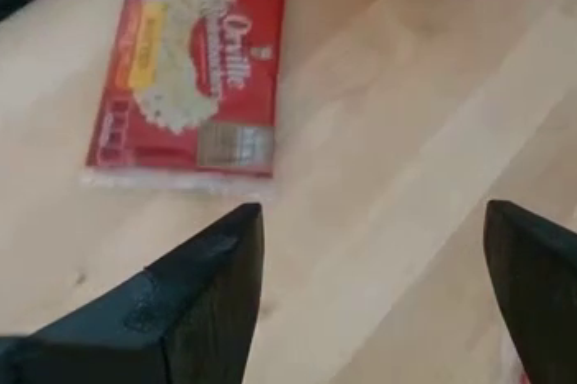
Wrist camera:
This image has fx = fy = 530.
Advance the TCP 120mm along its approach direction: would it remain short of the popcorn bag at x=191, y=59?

yes

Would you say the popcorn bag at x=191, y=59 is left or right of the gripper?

left

